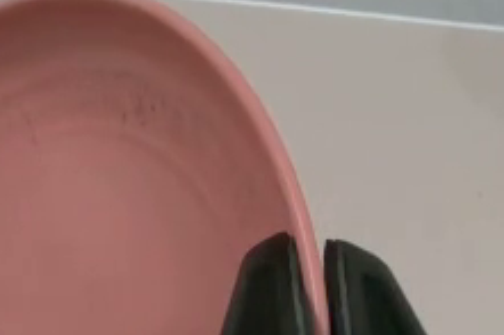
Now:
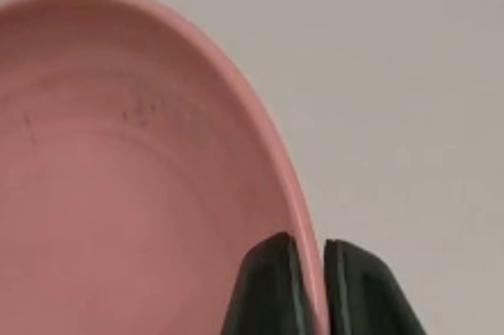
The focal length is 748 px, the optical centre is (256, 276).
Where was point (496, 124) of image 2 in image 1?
[424, 173]
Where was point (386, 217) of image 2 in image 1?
hidden
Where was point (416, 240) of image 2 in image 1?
hidden
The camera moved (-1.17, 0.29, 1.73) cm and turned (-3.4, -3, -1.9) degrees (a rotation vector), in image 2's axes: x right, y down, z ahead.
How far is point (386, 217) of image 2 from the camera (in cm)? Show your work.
Match in image 1: hidden, so can't triangulate
Depth by eye: about 44.5 cm
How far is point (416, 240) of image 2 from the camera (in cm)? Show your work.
Match in image 1: hidden, so can't triangulate
Depth by eye: about 43.3 cm
